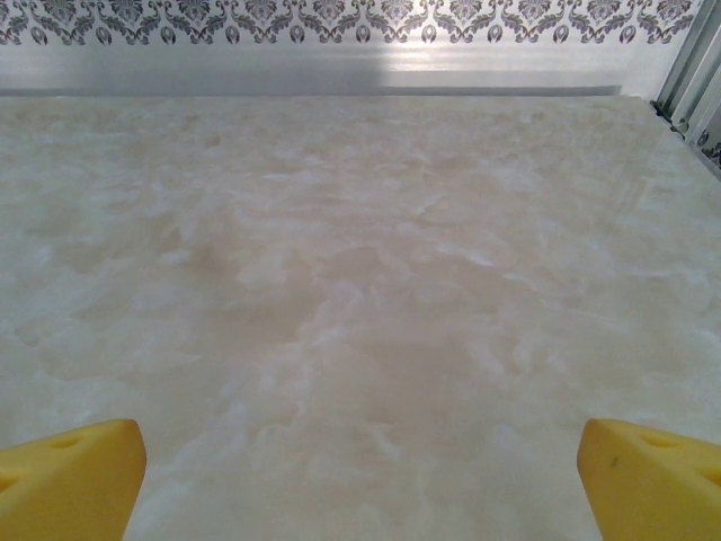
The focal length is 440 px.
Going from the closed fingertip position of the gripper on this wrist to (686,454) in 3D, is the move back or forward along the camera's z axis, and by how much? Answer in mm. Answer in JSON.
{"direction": "back", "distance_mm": 20}

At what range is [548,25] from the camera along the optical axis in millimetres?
392

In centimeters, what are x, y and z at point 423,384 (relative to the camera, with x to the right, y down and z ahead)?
(2.8, 4.9, 19.9)

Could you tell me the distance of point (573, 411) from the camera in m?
0.190

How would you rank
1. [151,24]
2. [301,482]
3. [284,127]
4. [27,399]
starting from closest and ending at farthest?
[301,482], [27,399], [284,127], [151,24]

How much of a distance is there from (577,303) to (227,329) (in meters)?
0.182

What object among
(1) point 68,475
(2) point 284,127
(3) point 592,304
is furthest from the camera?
(2) point 284,127

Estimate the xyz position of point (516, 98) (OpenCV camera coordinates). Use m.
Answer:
(0.142, -0.161, 0.402)

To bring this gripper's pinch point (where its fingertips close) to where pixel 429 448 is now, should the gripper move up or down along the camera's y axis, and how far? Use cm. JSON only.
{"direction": "down", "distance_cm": 3.5}

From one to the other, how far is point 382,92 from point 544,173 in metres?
0.193

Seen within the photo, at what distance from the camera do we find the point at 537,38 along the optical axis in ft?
1.313

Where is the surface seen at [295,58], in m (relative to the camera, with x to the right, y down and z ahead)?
(-0.061, -0.204, 0.414)

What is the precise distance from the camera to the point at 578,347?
213 millimetres

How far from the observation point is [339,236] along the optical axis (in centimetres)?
27.0

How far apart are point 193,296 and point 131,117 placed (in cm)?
23.3

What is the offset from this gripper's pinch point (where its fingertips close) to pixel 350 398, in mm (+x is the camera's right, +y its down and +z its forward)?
(-5, 19, 102)

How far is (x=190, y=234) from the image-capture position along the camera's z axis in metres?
0.272

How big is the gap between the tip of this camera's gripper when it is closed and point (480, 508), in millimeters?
97

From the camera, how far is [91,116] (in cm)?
38.2

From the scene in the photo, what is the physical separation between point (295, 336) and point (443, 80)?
0.321 metres

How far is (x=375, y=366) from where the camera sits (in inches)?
8.10

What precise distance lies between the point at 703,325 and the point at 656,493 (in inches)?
7.69

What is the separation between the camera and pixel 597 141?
1.141ft

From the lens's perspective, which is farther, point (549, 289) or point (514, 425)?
point (549, 289)

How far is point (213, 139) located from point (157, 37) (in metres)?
0.139

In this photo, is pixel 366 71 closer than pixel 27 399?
No

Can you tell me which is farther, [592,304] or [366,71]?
[366,71]
